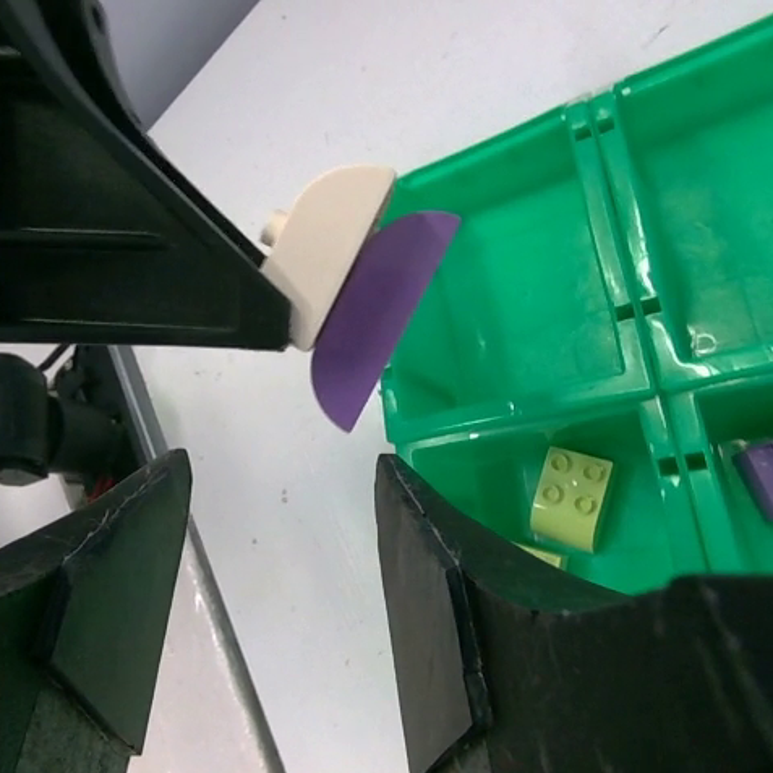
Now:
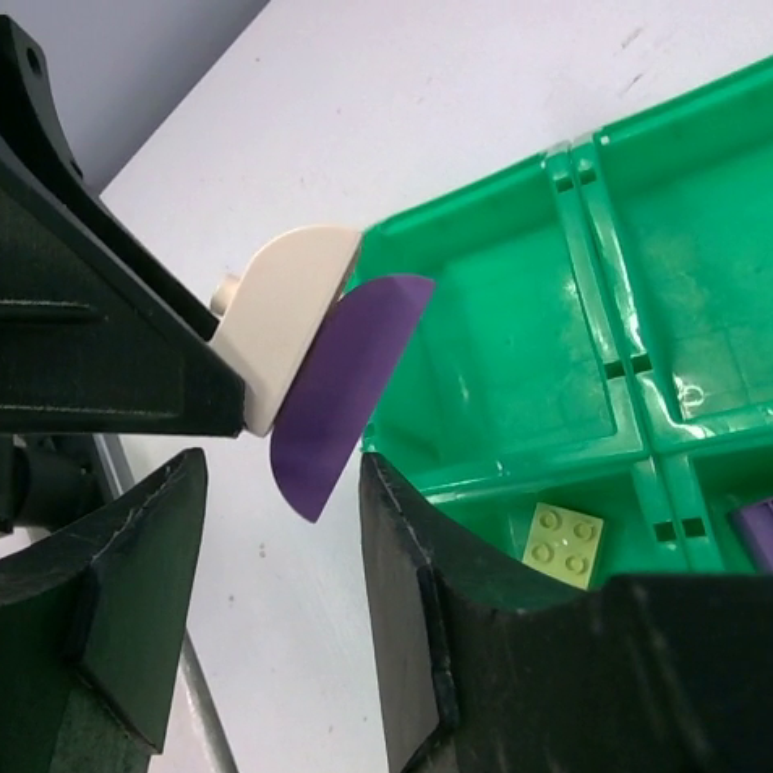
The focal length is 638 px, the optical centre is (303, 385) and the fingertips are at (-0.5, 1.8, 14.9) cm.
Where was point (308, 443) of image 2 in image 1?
[345, 360]
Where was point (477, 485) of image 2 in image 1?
[490, 424]
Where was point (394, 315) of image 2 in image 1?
[423, 247]
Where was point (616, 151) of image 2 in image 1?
[637, 102]
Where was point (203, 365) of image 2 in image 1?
[256, 287]
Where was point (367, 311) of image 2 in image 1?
[398, 244]
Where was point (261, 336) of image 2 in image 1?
[306, 263]
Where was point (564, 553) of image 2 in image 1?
[574, 494]
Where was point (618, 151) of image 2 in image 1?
[639, 102]
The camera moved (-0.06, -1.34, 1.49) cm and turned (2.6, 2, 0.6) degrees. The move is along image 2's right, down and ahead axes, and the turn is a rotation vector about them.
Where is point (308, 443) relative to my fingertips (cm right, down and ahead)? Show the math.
In image 1: (345, 360)
Lens distortion: small
Corrected for the turn = (345, 360) rotated by (-2.6, -2, -0.6) degrees = (323, 389)
Disparity in y = 389 − 443 = -54 px
Pixels from centre = 389 − 385 = 4 px
Depth = (focal length × move down − pixels from centre × move ahead) ÷ disparity = (638 × (-1.34) − 4 × 1.49) ÷ (-54) = (-854.92 − 5.96) ÷ (-54) = -860.88 ÷ (-54) = 15.9 cm
Right of the camera = (x − centre x) × depth ÷ focal length = (308 − 303) × 15.9 ÷ 638 = 0.1 cm
Down from the camera = (y − centre y) × depth ÷ focal length = (443 − 385) × 15.9 ÷ 638 = 1.4 cm
Offset = (right, down, depth) − fingertips = (0.1, 1.4, 15.9) − (-0.5, 1.8, 14.9) = (0.6, -0.4, 1.0) cm
Would the fingertips close on that exact spot? maybe
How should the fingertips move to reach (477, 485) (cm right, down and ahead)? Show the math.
In image 1: (490, 424)
Lens distortion: small
Corrected for the turn = (490, 424) rotated by (-2.6, -2, -0.6) degrees = (467, 451)
Disparity in y = 451 − 485 = -34 px
Pixels from centre = 451 − 385 = 66 px
Depth = (focal length × move down − pixels from centre × move ahead) ÷ disparity = (638 × (-1.34) − 66 × 1.49) ÷ (-34) = (-854.92 − 98.34) ÷ (-34) = -953.26 ÷ (-34) = 28.0 cm
Right of the camera = (x − centre x) × depth ÷ focal length = (477 − 303) × 28.0 ÷ 638 = 7.6 cm
Down from the camera = (y − centre y) × depth ÷ focal length = (485 − 385) × 28.0 ÷ 638 = 4.4 cm
Offset = (right, down, depth) − fingertips = (7.6, 4.4, 28.0) − (-0.5, 1.8, 14.9) = (8.1, 2.6, 13.1) cm
Would the fingertips close on that exact spot? no
